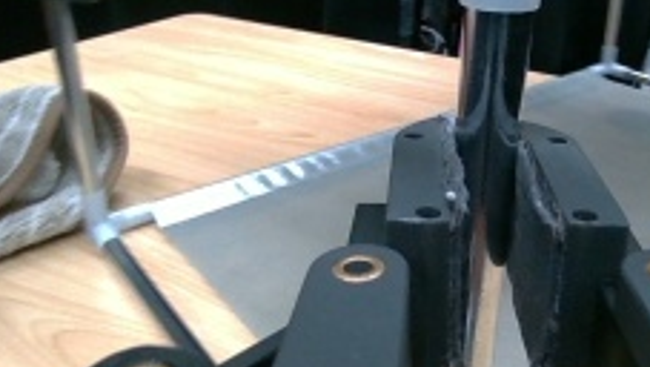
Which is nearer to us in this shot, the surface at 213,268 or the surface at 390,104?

The surface at 213,268.

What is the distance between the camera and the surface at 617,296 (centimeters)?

Around 6.9 cm.

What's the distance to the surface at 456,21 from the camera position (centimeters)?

Around 207.7 cm.

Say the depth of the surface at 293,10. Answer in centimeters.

Around 163.9 cm.

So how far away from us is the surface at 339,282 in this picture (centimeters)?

Around 7.0 cm.

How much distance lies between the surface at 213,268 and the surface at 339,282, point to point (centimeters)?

Around 26.4 cm.

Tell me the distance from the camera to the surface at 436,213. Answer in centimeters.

Around 7.7 cm.

